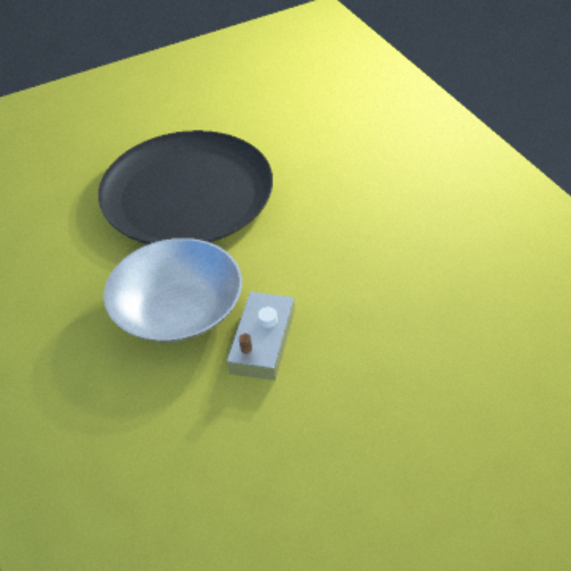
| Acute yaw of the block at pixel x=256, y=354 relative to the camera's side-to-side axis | 77° |
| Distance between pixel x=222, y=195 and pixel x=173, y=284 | 0.18 m |
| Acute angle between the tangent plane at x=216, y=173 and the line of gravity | 90° |
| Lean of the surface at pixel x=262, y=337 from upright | 90° |
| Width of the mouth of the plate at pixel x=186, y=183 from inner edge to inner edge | 0.24 m |
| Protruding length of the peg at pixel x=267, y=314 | 0.01 m |
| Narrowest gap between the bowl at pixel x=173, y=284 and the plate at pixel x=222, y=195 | 0.02 m |
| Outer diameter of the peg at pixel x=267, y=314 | 0.02 m |
